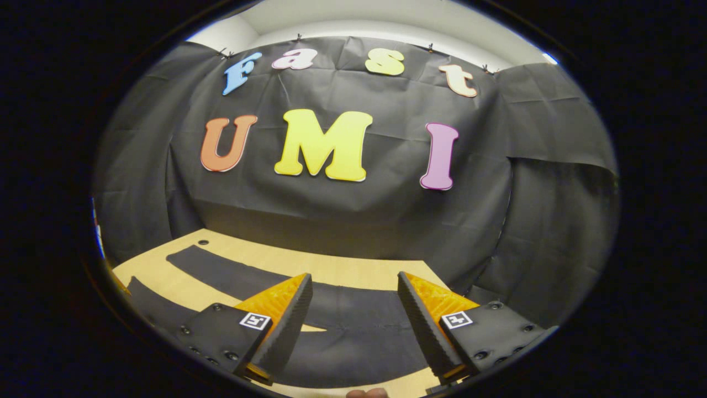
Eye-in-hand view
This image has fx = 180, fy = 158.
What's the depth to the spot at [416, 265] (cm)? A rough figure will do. Relative to the camera, the spot at [416, 265] sits at a depth of 71 cm.
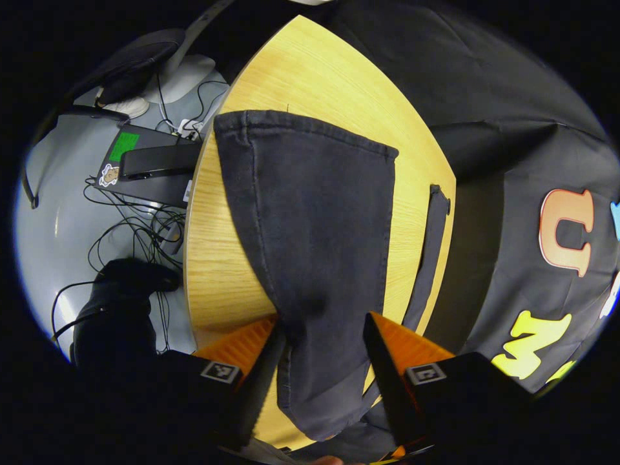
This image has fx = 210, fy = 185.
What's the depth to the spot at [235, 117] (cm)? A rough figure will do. Relative to the camera, the spot at [235, 117] sits at a depth of 9 cm.
